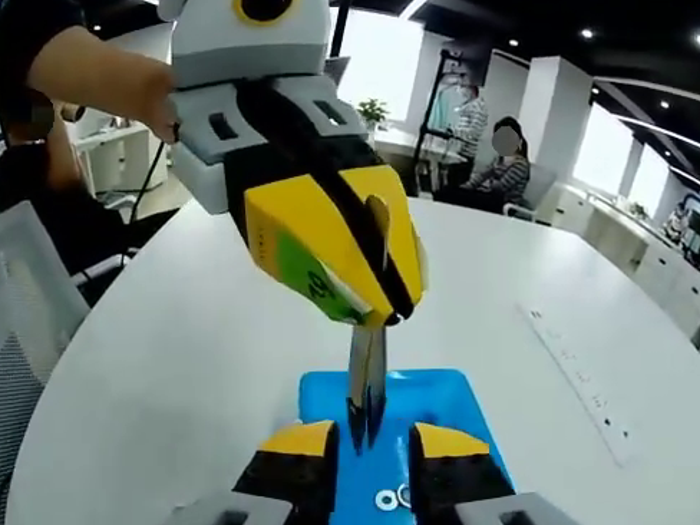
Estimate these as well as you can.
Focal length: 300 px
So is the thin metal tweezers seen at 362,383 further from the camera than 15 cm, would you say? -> no
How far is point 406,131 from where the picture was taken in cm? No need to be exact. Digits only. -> 407
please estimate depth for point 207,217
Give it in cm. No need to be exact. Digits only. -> 51
